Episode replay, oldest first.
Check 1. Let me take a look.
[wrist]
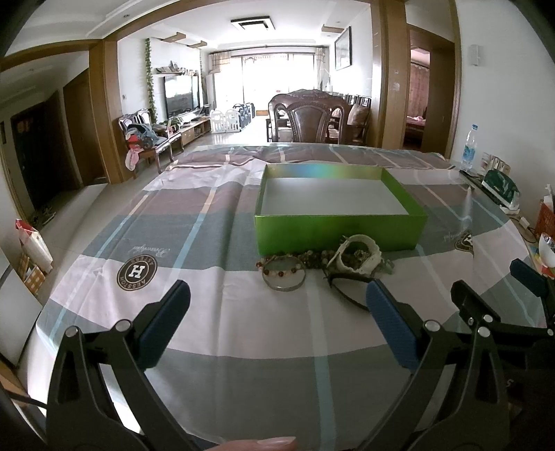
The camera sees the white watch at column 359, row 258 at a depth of 29.6 centimeters.
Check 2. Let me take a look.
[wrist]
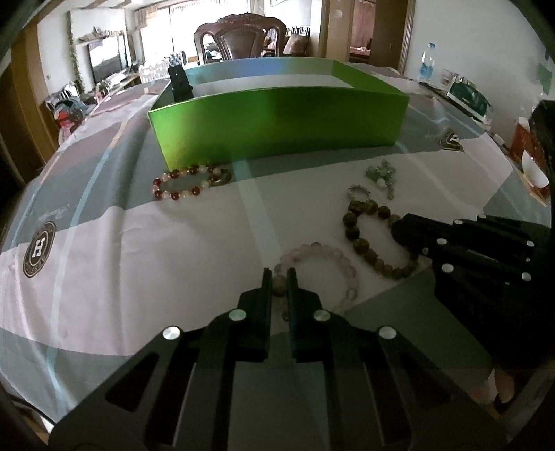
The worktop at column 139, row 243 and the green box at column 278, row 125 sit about 16.0 centimeters from each other.
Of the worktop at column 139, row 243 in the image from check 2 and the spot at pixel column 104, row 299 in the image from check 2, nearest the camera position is the spot at pixel column 104, row 299 in the image from check 2.
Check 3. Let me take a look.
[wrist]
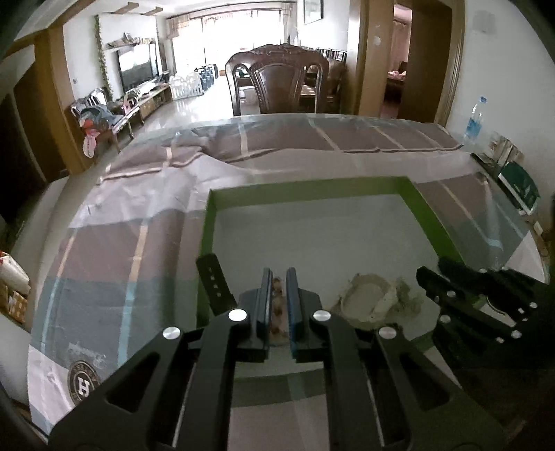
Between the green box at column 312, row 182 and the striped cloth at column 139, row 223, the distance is 29.0 centimeters.
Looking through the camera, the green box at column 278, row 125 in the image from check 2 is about 18.6 centimeters away.
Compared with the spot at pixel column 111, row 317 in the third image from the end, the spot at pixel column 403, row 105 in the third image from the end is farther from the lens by 160.1 centimeters.
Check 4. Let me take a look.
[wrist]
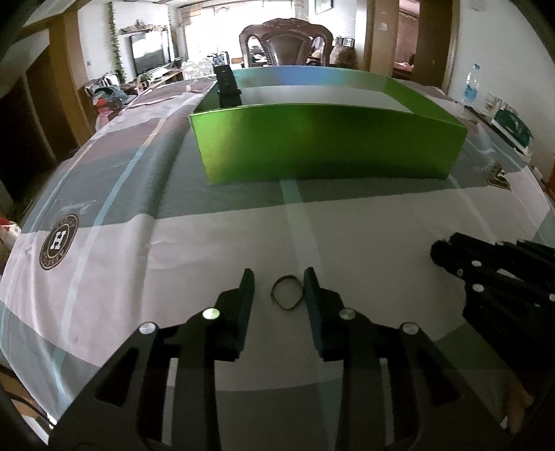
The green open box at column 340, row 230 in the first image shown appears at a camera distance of 29.8 centimeters.
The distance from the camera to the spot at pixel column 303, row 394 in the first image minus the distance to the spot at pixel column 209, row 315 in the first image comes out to -8.0 centimeters.
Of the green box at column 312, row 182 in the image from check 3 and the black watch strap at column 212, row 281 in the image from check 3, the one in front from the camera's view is the black watch strap.
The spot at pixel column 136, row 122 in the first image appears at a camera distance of 259.2 centimeters.
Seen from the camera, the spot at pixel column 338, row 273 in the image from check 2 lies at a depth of 13.4 centimeters.
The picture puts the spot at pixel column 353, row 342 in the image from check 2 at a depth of 6.0 centimeters.
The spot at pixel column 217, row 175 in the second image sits 18.5 centimeters from the camera.
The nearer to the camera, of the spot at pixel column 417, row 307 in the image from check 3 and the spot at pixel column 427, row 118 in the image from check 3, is the spot at pixel column 417, row 307 in the image from check 3.
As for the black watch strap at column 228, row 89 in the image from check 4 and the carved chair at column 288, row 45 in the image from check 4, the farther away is the carved chair.
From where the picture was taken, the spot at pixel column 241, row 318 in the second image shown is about 7.4 centimeters away.
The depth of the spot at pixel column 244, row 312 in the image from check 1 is 24.6 centimeters.
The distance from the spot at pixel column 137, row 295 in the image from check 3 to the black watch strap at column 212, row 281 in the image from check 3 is 16.1 centimeters.
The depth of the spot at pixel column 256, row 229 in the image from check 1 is 30.1 centimeters.
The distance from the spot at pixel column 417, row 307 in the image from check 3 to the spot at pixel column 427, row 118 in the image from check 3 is 310.9 centimeters.
